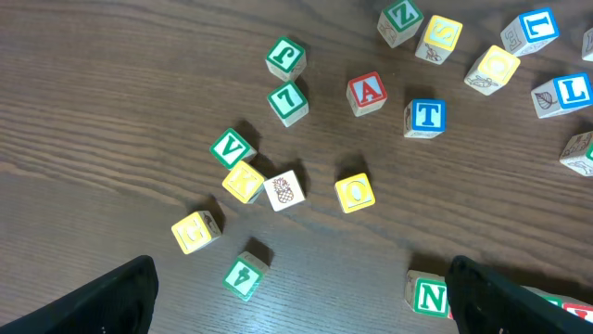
To line the hand up with the yellow block at (443, 28), how far left or right, and how far up or down (m)? right 0.139 / up 0.066
Please report the distance between the lens and the yellow block at (443, 28). Give it in m. 0.286
Are the gripper and the yellow-faced cube at (353, 188) aligned to within 0.04 m? Return a boolean. False
Going 0.4 m along the direction the fingers point: short of the blank yellow cube at (196, 231) still? Return a boolean. False
left or right for the blank yellow cube at (196, 231) left
